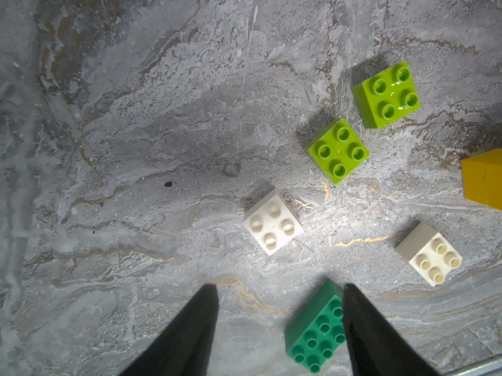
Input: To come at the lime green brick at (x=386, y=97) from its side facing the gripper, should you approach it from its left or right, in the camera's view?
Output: Left
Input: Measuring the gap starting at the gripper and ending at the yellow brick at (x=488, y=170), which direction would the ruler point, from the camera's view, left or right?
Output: Right
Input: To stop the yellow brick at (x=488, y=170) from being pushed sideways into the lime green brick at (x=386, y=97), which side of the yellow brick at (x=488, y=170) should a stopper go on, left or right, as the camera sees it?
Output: Left
